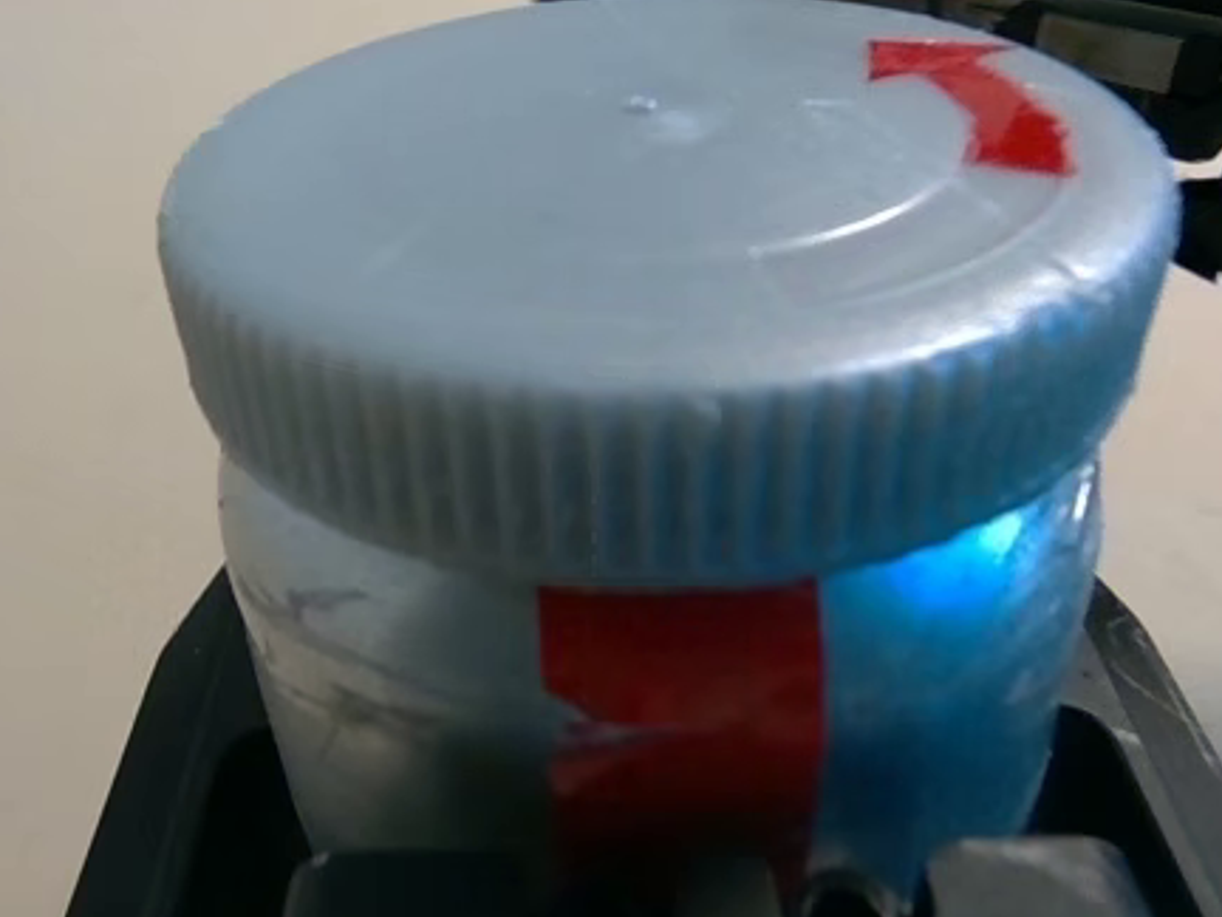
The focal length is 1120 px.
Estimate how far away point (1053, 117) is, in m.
0.072
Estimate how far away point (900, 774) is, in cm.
6.8
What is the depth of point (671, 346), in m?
0.055
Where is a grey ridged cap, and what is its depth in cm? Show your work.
Position in the image: (657, 290)
Endpoints: (171, 290), (1158, 290)
Size in the image = 1158 - 171 = 987 px
Physical size ~ 5.6 cm
Depth = focal length * physical size / size in the image = 1120 * 5.6 / 987 = 6.4 cm
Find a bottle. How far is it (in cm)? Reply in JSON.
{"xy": [663, 349], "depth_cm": 5.5}
